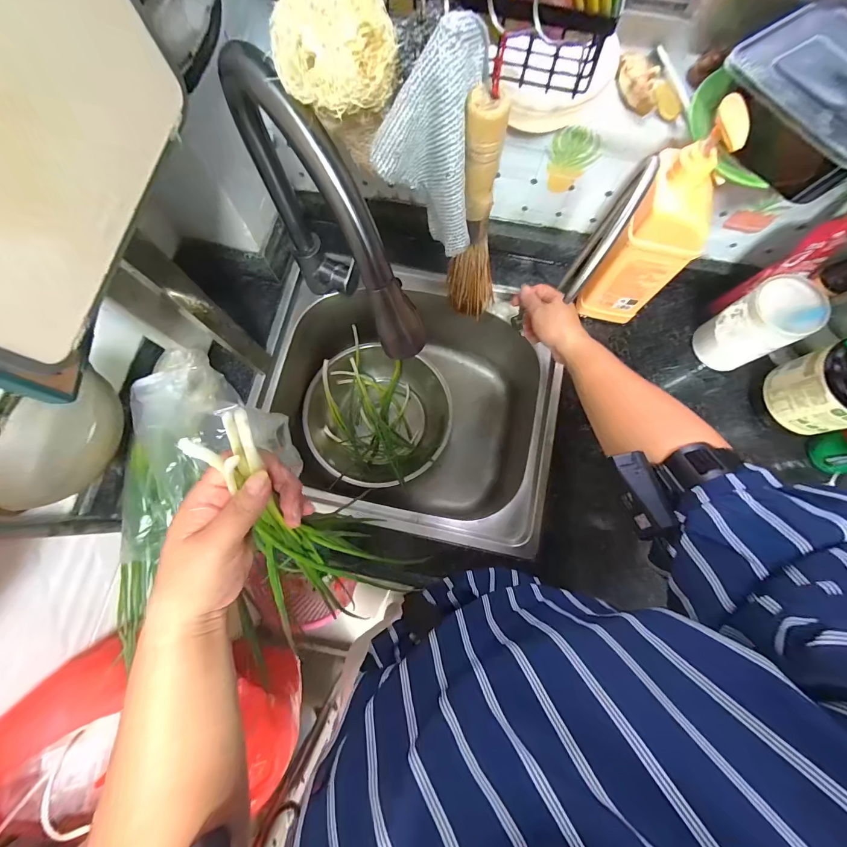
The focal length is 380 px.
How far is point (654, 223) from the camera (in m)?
0.431
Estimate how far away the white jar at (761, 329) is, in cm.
52.6
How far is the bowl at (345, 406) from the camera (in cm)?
72.3
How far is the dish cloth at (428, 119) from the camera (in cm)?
27.1
